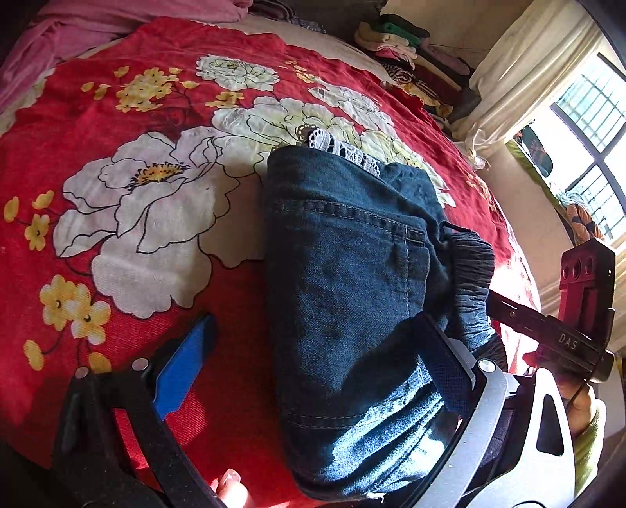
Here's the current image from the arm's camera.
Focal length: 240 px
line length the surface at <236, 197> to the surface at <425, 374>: 14.2 cm
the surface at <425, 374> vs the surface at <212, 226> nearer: the surface at <425, 374>
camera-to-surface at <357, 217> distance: 11.4 cm
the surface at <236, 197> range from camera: 13.5 cm
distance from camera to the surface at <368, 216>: 11.6 cm
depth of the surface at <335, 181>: 12.4 cm
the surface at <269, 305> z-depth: 10.2 cm
